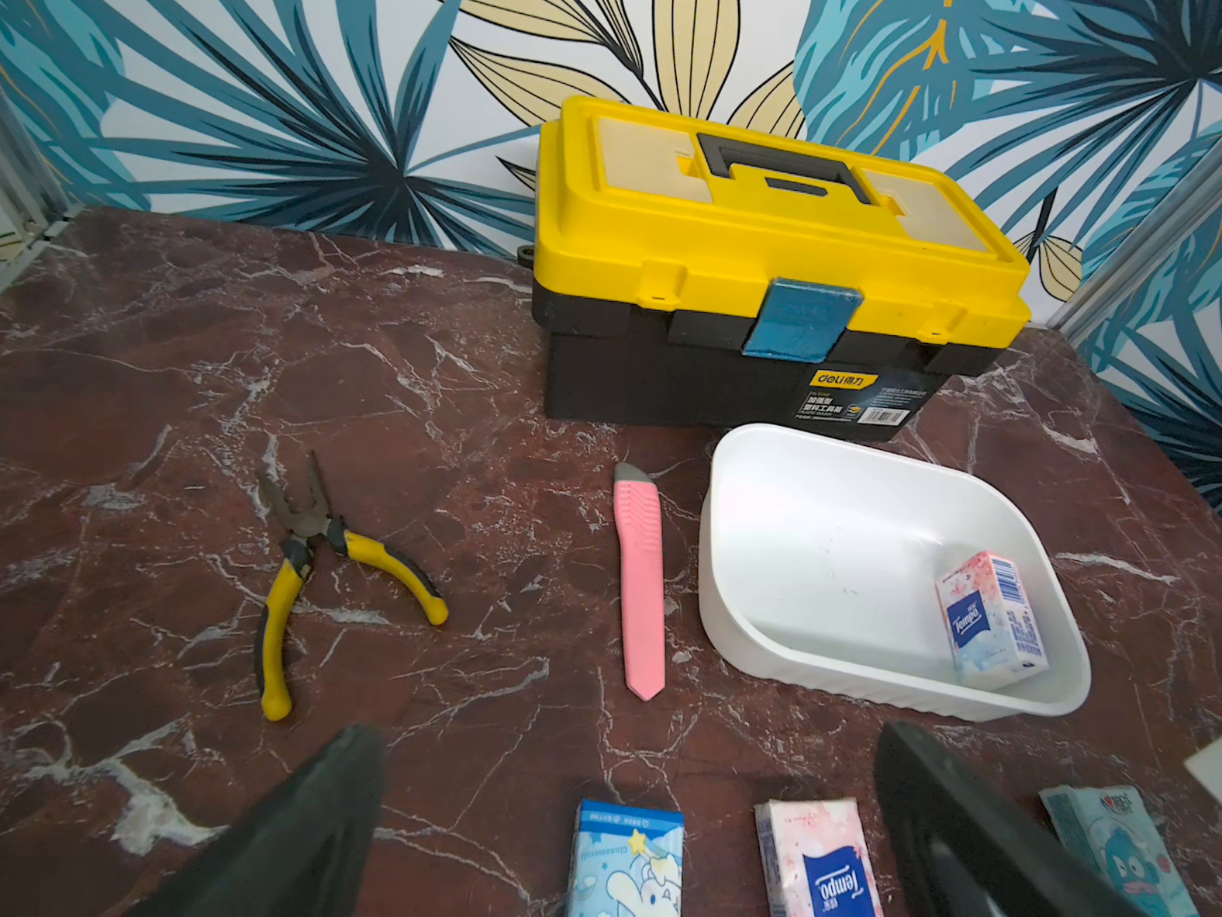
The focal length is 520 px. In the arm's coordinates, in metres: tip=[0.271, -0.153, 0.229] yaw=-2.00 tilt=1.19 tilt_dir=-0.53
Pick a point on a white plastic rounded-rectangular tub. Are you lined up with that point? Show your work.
White plastic rounded-rectangular tub: pixel (838, 527)
Where the gripper would land if lowered vertically: (515, 859)
Offset right in the picture ≈ 0.229 m
Offset up in the picture ≈ 0.206 m
Picture right, in the arm's axes = (cos(yaw), sin(yaw)) = (cos(-2.00), sin(-2.00)) = (-0.416, -0.909)
Picture up, in the arm's axes = (-sin(yaw), cos(yaw)) = (0.909, -0.416)
Move = offset right · picture right + offset up · picture up = 0.229 · (-0.416, -0.909) + 0.206 · (0.909, -0.416) = (0.092, -0.294) m
New position = tip + move = (0.271, -0.153) + (0.092, -0.294) = (0.363, -0.447) m
Length of the move = √(0.092² + (-0.294)²) = 0.308 m
Lined up (within 0.02 m)? 0.308 ≥ 0.02, so no
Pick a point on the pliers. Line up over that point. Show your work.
Pliers: pixel (311, 524)
Where the gripper would land if lowered vertically: (515, 859)
Offset right in the picture ≈ -0.148 m
Offset up in the picture ≈ 0.155 m
Picture right, in the arm's axes = (cos(yaw), sin(yaw)) = (cos(-2.00), sin(-2.00)) = (-0.416, -0.909)
Picture up, in the arm's axes = (-sin(yaw), cos(yaw)) = (0.909, -0.416)
Move = offset right · picture right + offset up · picture up = -0.148 · (-0.416, -0.909) + 0.155 · (0.909, -0.416) = (0.202, 0.070) m
New position = tip + move = (0.271, -0.153) + (0.202, 0.070) = (0.473, -0.083) m
Length of the move = √(0.202² + 0.070²) = 0.214 m
Lined up to begin with (within 0.02 m)? 0.214 ≥ 0.02, so no
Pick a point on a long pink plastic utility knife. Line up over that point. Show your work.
Long pink plastic utility knife: pixel (636, 498)
Where the gripper would land if lowered vertically: (515, 859)
Offset right in the picture ≈ 0.060 m
Offset up in the picture ≈ 0.201 m
Picture right, in the arm's axes = (cos(yaw), sin(yaw)) = (cos(-2.00), sin(-2.00)) = (-0.416, -0.909)
Picture up, in the arm's axes = (-sin(yaw), cos(yaw)) = (0.909, -0.416)
Move = offset right · picture right + offset up · picture up = 0.060 · (-0.416, -0.909) + 0.201 · (0.909, -0.416) = (0.158, -0.138) m
New position = tip + move = (0.271, -0.153) + (0.158, -0.138) = (0.429, -0.291) m
Length of the move = √(0.158² + (-0.138)²) = 0.210 m
Lined up to begin with (within 0.02 m)? 0.210 ≥ 0.02, so no
